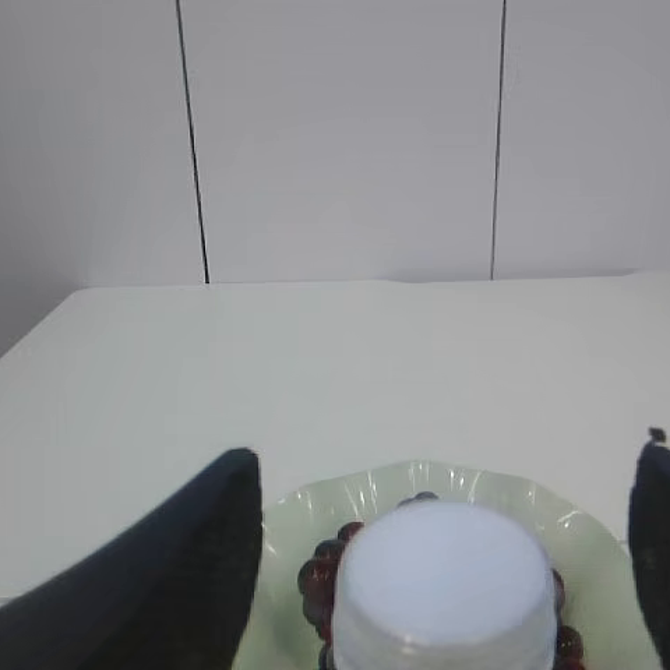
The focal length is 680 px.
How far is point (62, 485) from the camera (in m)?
0.493
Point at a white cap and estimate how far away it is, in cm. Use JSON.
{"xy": [444, 584], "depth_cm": 11.7}
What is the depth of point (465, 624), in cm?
10.9
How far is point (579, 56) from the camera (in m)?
0.896
